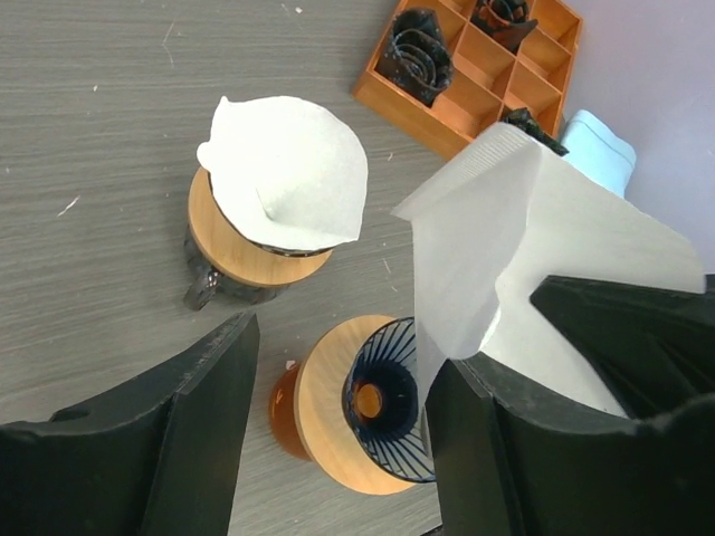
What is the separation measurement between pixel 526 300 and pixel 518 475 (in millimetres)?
109

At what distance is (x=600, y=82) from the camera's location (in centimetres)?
74.0

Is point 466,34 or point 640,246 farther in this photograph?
point 466,34

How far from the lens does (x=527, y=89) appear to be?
678 mm

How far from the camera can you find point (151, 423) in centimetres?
6.9

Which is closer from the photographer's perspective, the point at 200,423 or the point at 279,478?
the point at 200,423

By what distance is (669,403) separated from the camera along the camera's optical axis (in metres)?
0.148

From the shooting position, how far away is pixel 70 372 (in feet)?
1.237

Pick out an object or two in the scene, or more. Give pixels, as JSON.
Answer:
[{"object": "filter", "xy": [528, 246]}]

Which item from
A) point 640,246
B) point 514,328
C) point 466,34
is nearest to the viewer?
point 640,246

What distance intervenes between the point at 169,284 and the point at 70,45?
0.251 meters

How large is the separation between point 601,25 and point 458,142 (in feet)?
1.156

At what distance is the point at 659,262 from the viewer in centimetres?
14.0

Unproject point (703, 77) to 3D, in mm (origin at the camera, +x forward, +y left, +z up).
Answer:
(627, -442, 244)

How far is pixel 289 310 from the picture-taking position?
470 millimetres

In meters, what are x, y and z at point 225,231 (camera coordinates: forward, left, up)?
(0.353, 0.098, 0.027)

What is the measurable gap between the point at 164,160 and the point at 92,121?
0.236 ft

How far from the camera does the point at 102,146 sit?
43.6 cm
